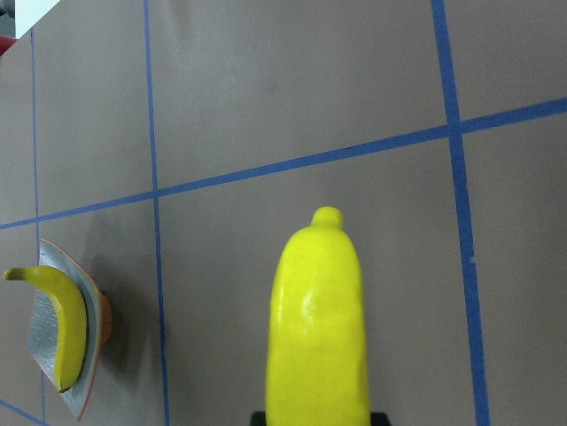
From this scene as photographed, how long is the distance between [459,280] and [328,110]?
194 millimetres

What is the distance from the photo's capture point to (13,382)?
2.905ft

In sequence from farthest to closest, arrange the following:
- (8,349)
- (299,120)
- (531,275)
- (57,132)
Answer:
(8,349) → (57,132) → (299,120) → (531,275)

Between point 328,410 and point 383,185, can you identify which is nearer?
point 328,410

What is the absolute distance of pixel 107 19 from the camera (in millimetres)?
652

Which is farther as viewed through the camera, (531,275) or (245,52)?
(245,52)

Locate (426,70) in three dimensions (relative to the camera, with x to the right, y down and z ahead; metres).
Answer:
(0.118, -0.116, 0.336)

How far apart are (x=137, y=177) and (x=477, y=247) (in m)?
0.465

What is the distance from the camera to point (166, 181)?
553mm

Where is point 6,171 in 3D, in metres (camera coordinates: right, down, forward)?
(-0.629, -0.090, 0.924)

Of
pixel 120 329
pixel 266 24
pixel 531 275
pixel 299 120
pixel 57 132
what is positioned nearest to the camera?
pixel 531 275

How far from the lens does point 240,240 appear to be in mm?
466

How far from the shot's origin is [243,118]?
1.525ft

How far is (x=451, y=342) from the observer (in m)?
0.322

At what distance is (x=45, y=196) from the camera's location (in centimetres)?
79.2

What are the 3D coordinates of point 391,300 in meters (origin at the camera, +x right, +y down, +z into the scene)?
(0.093, 0.077, 0.354)

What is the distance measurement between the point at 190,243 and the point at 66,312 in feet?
0.729

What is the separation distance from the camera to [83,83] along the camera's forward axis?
27.60 inches

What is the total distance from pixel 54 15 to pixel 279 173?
2.112ft

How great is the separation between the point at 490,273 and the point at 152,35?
1.722 ft

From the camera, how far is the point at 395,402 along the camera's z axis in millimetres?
350

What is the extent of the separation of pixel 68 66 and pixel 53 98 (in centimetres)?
7.8

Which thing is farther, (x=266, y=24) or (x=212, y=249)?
(x=212, y=249)
